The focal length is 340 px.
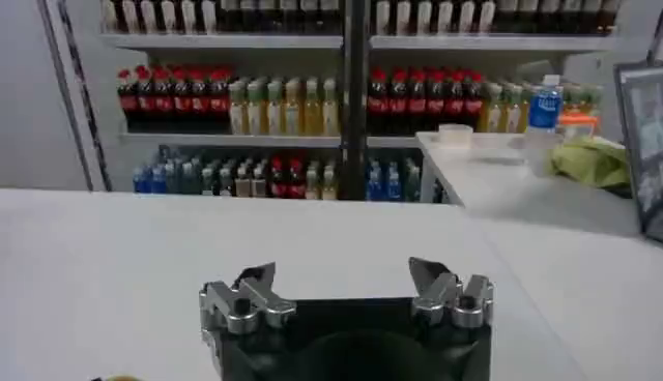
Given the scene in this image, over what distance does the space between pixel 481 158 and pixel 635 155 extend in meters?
0.375

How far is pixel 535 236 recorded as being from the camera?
50.9cm

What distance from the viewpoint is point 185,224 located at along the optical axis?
526mm

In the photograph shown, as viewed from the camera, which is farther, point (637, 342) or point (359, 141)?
point (359, 141)

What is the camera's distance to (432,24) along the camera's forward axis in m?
1.221

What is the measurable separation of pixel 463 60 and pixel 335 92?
0.606 metres

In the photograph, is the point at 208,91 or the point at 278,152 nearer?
the point at 208,91

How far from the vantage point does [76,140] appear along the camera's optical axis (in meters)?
1.987

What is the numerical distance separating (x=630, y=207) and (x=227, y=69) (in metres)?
1.352

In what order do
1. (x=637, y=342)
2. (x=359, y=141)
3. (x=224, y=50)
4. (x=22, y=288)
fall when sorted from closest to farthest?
(x=637, y=342) < (x=22, y=288) < (x=359, y=141) < (x=224, y=50)

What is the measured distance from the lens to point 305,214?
562mm

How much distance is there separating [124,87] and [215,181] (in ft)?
1.598

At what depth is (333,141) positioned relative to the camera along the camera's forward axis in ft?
4.303

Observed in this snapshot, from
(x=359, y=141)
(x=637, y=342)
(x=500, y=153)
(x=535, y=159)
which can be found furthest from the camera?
(x=359, y=141)

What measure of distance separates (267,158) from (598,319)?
4.370 ft

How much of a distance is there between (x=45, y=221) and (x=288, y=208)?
376 millimetres

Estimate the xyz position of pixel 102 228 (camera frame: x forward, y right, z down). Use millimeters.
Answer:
(509, -350, 47)

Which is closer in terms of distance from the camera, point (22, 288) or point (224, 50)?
point (22, 288)

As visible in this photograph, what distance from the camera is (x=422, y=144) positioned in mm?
1020

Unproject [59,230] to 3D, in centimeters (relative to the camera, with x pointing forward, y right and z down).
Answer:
(50.4, -41.0, 4.9)

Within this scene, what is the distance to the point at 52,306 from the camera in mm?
354

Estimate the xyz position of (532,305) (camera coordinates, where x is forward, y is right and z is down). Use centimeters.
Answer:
(36.8, 21.3, 11.8)

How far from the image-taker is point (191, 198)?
61.9 centimetres
